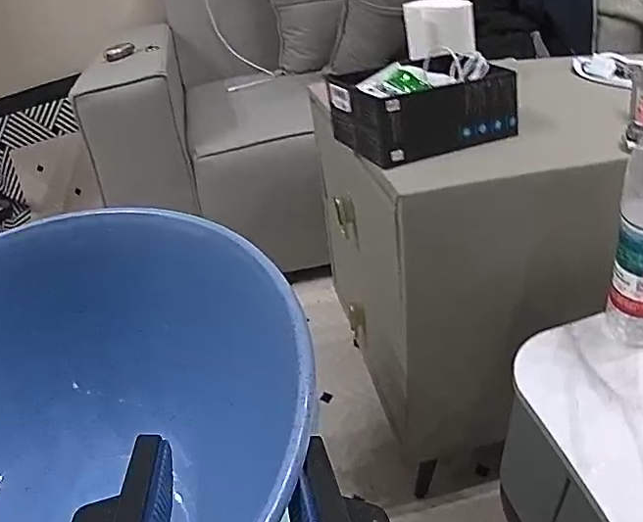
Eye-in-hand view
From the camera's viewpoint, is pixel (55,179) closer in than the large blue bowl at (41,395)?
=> no
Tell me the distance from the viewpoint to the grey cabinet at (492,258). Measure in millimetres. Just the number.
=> 593
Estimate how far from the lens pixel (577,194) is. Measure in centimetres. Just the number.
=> 57.5
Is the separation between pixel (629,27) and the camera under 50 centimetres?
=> no
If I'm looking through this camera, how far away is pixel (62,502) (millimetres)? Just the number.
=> 175
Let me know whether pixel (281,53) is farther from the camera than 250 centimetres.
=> no
